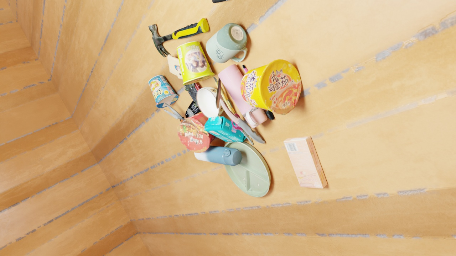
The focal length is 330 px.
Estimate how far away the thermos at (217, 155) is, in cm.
119.4
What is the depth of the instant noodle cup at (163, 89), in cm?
133.0
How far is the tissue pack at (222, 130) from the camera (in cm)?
110.5
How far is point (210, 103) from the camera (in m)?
1.093
